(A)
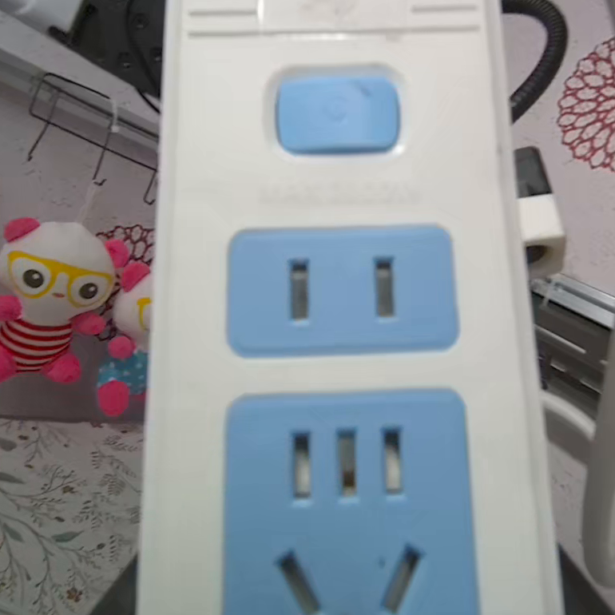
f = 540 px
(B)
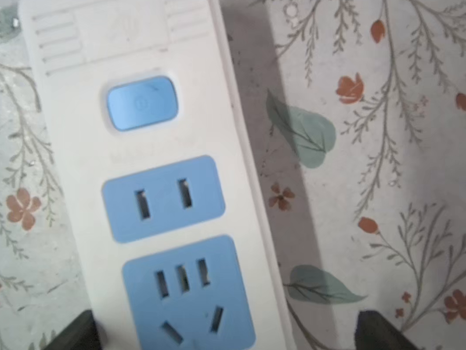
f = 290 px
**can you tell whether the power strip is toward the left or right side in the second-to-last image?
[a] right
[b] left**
a

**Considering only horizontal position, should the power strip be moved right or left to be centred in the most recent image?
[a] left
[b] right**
b

